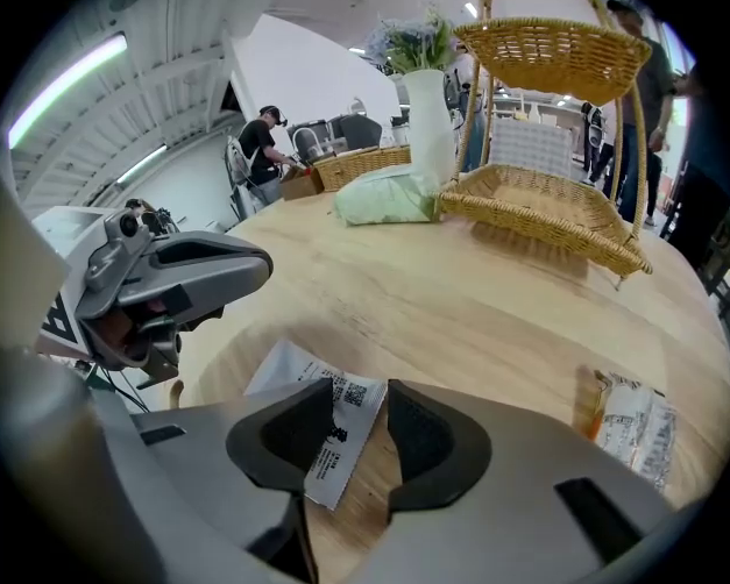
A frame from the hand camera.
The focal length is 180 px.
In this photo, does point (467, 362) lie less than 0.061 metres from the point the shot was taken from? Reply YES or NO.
NO
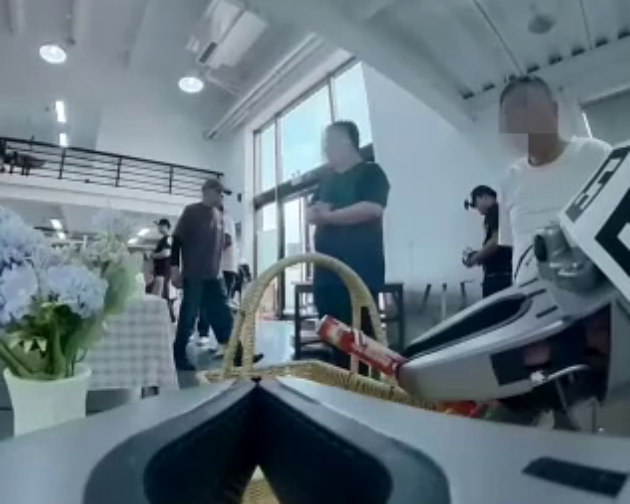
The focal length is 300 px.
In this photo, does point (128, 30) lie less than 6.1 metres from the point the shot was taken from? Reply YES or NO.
YES
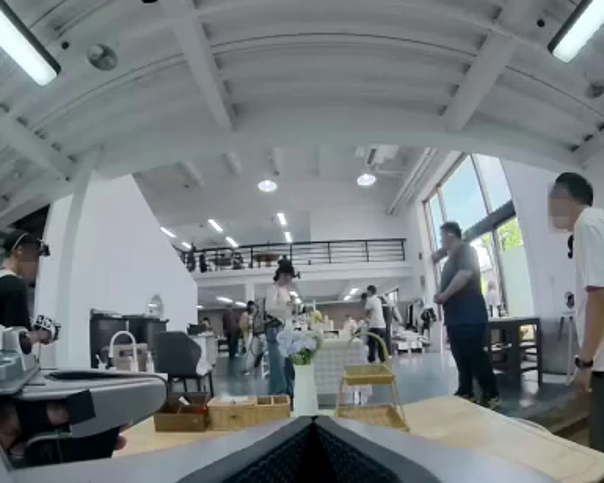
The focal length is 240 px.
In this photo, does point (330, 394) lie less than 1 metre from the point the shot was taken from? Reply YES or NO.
NO
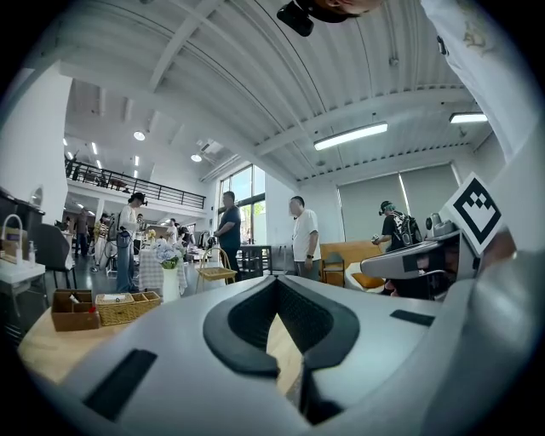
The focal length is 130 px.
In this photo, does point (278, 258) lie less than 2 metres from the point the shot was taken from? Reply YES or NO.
NO
